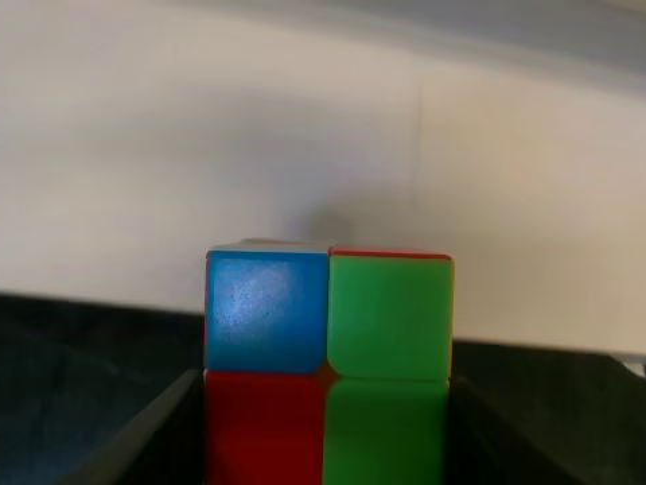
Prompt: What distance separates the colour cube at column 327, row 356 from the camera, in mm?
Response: 84

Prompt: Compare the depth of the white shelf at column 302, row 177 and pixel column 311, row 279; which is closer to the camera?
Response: pixel column 311, row 279

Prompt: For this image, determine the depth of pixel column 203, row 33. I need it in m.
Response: 0.232

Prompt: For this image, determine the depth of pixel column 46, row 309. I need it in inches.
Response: 9.4

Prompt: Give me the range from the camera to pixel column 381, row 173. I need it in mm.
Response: 234

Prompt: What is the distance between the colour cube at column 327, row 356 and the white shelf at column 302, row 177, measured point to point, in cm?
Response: 15.0

